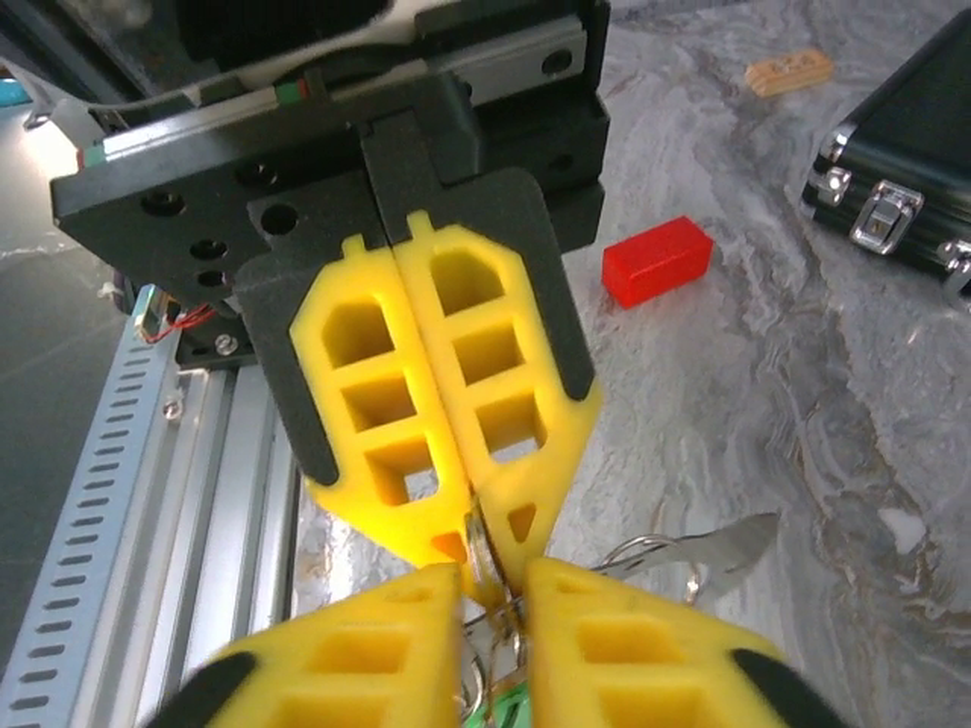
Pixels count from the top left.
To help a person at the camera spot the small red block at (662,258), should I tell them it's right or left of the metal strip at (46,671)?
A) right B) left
A)

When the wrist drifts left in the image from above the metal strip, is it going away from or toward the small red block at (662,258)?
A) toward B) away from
B)

